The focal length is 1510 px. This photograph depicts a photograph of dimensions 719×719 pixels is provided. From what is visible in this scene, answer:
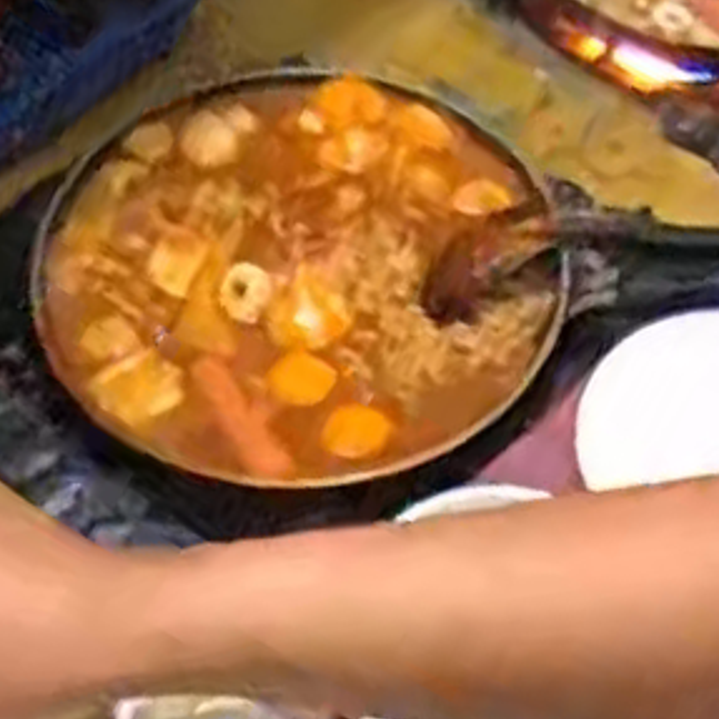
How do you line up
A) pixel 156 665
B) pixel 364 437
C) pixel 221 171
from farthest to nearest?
1. pixel 221 171
2. pixel 364 437
3. pixel 156 665

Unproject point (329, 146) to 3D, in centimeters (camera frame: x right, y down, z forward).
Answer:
(-1.4, -10.2, 73.4)

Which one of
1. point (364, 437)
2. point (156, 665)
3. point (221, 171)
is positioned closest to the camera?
point (156, 665)

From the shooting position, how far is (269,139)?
73.3 centimetres

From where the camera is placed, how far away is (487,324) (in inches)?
26.61

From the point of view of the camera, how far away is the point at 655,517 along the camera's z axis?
17.60 inches

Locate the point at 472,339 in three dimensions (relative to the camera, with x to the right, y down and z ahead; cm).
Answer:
(5.0, -0.9, 67.3)

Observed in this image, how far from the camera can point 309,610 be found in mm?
442

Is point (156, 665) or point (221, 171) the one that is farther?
point (221, 171)

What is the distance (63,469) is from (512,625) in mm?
279

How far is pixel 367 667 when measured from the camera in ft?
1.462

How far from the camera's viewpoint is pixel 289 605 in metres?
0.442

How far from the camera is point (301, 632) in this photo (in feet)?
1.448

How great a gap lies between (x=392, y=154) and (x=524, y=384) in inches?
5.39

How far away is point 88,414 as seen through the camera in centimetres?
65.0

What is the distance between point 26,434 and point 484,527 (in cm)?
28.7

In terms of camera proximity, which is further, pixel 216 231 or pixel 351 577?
pixel 216 231

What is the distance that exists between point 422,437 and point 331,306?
0.249 feet

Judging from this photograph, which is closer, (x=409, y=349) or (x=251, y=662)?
(x=251, y=662)

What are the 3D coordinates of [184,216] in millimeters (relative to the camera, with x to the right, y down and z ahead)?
(-81, -66, 710)

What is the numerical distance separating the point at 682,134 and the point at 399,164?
0.502ft

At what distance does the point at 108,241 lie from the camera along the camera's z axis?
2.301ft

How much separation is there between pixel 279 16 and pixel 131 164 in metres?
0.165
